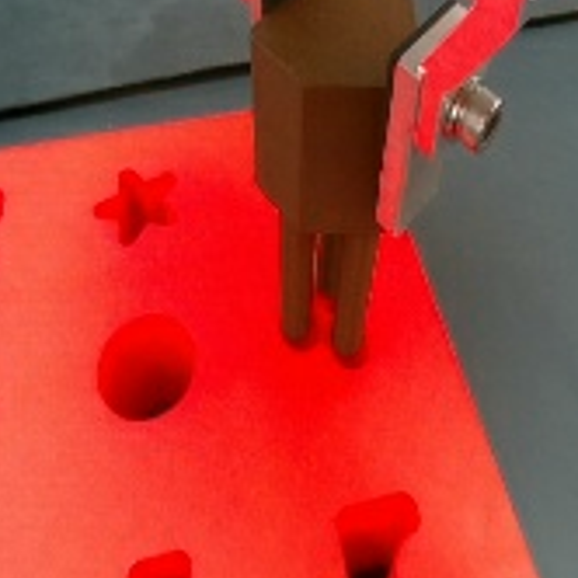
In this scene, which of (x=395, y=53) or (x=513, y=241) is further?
(x=513, y=241)

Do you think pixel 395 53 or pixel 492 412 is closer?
pixel 395 53

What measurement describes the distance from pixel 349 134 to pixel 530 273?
7.88 inches

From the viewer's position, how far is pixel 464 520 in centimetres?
17.2

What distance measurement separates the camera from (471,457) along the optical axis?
0.599ft

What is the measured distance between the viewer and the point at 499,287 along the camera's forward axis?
0.284m

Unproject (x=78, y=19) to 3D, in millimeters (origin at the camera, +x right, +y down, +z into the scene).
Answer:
(-136, -131, 349)

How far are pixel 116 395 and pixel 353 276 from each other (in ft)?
0.342

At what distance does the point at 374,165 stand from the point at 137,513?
11.0 cm

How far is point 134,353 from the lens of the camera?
21.9 centimetres

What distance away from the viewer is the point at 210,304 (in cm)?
21.5

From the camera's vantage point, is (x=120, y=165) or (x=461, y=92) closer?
(x=461, y=92)

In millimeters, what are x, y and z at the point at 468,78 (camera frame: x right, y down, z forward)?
(35, -31, 103)

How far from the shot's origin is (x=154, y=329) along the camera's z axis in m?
0.217

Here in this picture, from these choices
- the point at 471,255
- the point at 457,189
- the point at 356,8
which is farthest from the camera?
the point at 457,189

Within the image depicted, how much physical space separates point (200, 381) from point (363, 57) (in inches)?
4.32

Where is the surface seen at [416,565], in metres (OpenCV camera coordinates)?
(0.038, 0.062, 0.166)

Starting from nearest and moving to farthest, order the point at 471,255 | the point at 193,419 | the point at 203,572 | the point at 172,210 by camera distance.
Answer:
the point at 203,572
the point at 193,419
the point at 172,210
the point at 471,255

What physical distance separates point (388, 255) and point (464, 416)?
2.37 inches

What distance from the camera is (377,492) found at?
17.7cm

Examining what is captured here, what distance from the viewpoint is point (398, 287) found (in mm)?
218

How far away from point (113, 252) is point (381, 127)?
0.141 metres

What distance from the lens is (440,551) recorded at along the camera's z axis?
0.551 feet
